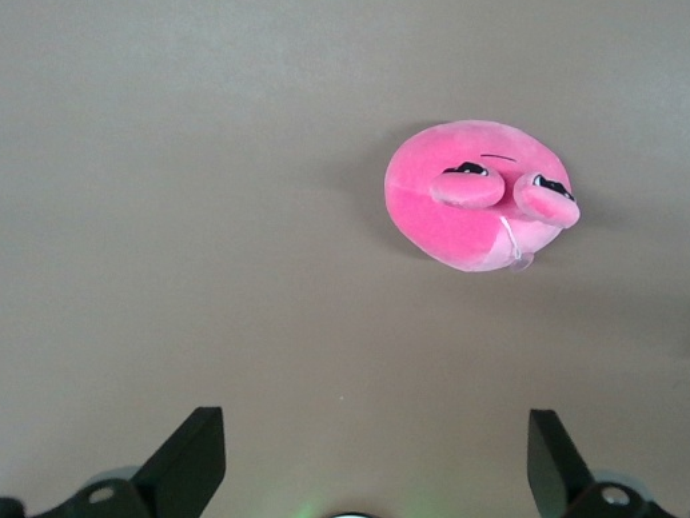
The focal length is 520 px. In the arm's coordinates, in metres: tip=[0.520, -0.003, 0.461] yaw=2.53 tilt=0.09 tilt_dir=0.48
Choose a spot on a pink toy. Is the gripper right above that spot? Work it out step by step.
Pink toy: at (478, 194)
Spot straight below the gripper: (416, 236)
Offset right in the image ≈ 0.055 m
Offset up in the image ≈ 0.061 m
Image right, in the arm's axes = (cos(yaw), sin(yaw)) = (cos(2.53), sin(2.53)) = (-0.819, 0.574)
Image up, in the arm's axes = (-sin(yaw), cos(yaw)) = (-0.574, -0.819)
Move = offset right × image right + offset up × image up = 0.055 × (-0.819, 0.574) + 0.061 × (-0.574, -0.819) = (-0.080, -0.018) m
New position = tip + move = (0.520, -0.003) + (-0.080, -0.018) = (0.440, -0.021) m
Length of the move = √((-0.080)² + (-0.018)²) = 0.082 m
Lined up (within 0.02 m)? 0.082 ≥ 0.02, so no
